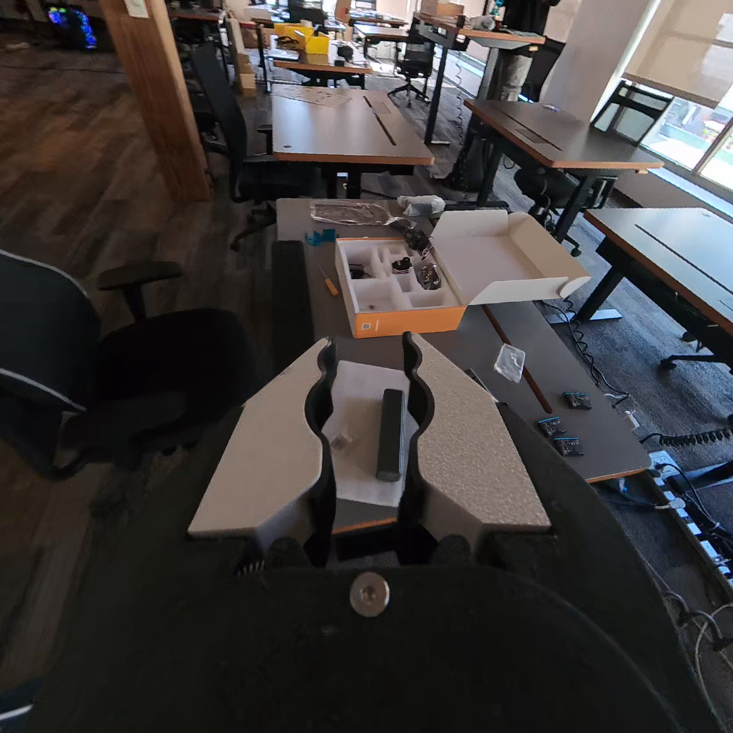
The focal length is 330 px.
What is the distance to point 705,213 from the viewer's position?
5.403 ft

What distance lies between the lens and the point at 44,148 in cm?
304.8

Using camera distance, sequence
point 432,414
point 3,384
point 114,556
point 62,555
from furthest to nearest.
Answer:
point 62,555
point 3,384
point 432,414
point 114,556

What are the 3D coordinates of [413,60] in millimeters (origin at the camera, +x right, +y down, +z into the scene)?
(703, -4406, 4679)

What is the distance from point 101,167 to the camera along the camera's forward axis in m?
2.913

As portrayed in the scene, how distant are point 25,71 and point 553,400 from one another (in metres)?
7.339

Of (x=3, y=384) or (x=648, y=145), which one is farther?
(x=648, y=145)

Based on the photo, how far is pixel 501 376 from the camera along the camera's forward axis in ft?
2.601

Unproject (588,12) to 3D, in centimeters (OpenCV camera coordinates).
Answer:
(239.6, -379.8, 343.1)

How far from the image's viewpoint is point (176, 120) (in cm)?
224.3

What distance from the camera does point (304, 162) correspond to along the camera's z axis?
6.895 feet

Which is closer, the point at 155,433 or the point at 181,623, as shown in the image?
the point at 181,623

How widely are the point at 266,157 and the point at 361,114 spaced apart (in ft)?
2.102

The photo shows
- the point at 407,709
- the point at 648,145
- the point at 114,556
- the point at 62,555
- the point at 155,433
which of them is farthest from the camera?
the point at 648,145

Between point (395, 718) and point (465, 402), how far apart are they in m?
0.068

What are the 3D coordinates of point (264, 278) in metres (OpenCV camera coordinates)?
(-0.633, -0.560, 2.094)

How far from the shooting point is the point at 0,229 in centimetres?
222.0

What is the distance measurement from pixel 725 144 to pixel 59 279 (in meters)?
4.602

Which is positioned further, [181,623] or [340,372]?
[340,372]

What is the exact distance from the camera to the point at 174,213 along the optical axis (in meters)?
2.506

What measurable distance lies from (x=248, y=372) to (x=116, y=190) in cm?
267.1

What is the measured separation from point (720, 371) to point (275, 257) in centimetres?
250.2

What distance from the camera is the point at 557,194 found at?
2084 mm
